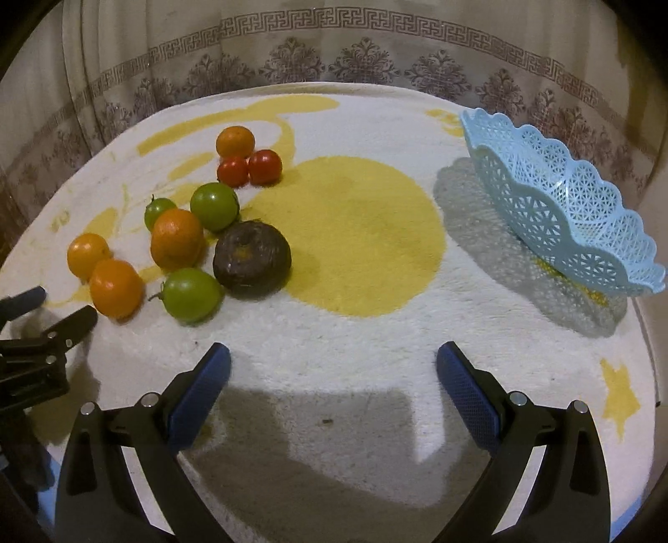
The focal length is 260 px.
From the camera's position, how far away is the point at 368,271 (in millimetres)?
140

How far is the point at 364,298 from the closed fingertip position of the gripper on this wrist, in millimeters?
29

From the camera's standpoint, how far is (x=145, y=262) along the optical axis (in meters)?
0.149

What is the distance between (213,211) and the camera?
0.479 feet

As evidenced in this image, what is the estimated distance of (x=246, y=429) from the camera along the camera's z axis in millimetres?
91

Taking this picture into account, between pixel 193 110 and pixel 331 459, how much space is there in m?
0.526

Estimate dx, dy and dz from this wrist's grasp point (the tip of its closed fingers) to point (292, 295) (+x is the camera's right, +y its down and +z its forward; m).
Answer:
(-0.022, -0.025, 0.003)

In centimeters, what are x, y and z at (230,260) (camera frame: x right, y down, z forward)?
(-5.0, -0.7, 12.0)

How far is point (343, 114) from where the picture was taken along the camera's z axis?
0.294 m

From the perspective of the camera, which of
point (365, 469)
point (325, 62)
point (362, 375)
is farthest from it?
point (325, 62)

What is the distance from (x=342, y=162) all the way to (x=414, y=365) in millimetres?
177

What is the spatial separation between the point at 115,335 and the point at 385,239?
0.597 feet

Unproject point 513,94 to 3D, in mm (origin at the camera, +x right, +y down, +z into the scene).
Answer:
(409, -404, 357)

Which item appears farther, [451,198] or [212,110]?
[212,110]

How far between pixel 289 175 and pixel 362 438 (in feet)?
0.640

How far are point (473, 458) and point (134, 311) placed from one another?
0.198 metres

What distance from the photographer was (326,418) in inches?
3.74

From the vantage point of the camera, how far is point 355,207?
173 mm

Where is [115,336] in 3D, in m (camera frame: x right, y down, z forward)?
(-0.133, 0.039, 0.113)

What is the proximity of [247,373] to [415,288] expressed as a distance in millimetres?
94

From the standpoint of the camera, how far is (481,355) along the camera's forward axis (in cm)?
10.4

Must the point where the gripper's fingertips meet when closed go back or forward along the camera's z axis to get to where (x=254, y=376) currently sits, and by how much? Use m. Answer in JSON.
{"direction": "back", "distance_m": 0.023}

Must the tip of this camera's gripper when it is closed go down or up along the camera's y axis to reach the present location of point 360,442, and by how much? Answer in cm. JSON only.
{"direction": "down", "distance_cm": 3.3}

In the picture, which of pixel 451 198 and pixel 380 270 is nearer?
pixel 380 270

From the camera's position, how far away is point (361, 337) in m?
0.117

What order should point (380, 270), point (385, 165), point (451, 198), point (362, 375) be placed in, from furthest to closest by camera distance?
1. point (385, 165)
2. point (451, 198)
3. point (380, 270)
4. point (362, 375)

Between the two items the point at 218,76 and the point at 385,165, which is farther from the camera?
the point at 218,76
